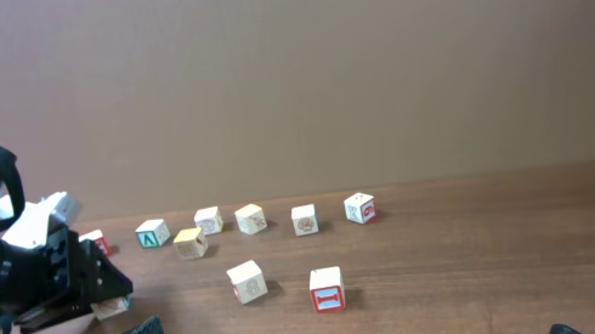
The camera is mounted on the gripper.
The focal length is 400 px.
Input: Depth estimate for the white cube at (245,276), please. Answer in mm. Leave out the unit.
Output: 410
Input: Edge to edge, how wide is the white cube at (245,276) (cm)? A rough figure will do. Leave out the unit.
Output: 3
